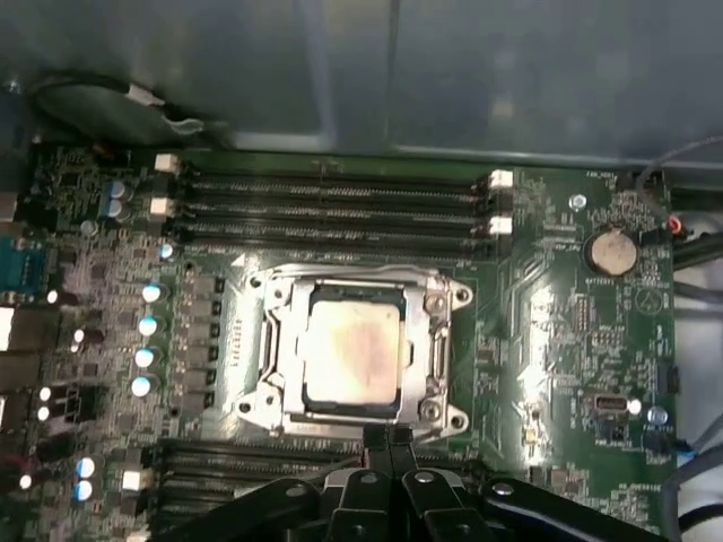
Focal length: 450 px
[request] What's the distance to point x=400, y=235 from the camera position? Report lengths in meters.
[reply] 0.205 meters.
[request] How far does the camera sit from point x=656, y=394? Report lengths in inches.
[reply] 7.7 inches.
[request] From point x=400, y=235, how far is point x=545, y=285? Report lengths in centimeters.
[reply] 6.9 centimeters.
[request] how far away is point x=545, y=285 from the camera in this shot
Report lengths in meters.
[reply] 0.202 meters.
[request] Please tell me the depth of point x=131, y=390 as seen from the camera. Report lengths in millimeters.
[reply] 201 millimeters.
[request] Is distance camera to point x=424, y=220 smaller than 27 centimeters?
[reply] Yes.
